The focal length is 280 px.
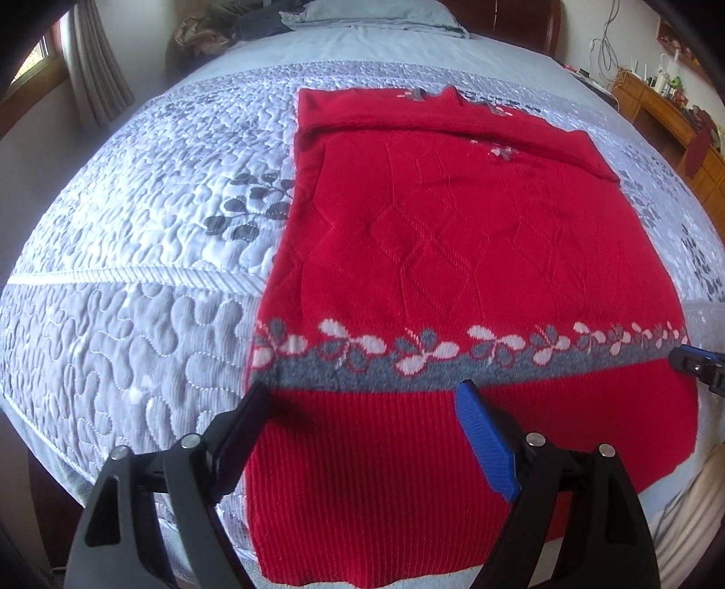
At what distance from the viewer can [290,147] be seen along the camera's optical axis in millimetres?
255

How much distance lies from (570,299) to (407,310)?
119mm

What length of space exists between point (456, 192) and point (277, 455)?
0.217m

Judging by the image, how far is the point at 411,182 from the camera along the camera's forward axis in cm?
20.6

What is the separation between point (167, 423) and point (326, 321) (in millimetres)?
105

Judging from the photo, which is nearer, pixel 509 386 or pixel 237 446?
pixel 237 446

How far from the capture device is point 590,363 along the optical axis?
13.0cm

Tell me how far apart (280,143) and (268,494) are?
0.313 m

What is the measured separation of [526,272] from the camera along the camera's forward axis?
0.527 feet

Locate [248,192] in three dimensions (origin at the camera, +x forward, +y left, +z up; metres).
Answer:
(0.201, 0.093, 0.095)

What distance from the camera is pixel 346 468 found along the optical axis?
107 millimetres

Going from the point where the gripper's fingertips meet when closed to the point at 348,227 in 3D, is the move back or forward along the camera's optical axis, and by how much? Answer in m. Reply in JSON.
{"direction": "forward", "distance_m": 0.044}

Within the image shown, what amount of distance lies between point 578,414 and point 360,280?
151mm

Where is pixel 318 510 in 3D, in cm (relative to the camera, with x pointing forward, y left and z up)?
(9.6, 1.9, -8.8)

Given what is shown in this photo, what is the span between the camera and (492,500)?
0.097m

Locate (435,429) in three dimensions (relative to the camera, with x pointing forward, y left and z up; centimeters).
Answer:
(11.6, -3.4, -5.6)

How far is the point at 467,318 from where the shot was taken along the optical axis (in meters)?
0.143

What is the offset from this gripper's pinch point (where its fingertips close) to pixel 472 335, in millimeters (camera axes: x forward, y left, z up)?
(8, -59, 21)

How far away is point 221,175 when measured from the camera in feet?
0.715

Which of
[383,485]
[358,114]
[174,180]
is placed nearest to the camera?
[383,485]

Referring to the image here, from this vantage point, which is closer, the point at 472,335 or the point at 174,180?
the point at 472,335

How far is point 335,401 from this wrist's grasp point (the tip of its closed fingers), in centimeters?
1.7

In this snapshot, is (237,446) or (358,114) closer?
(237,446)

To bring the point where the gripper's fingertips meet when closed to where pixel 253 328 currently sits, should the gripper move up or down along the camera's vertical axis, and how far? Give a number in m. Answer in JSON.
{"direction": "up", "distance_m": 0.024}

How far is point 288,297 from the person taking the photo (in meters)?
0.145

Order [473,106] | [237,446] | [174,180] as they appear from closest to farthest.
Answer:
1. [237,446]
2. [174,180]
3. [473,106]

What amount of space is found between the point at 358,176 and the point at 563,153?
1.040 ft
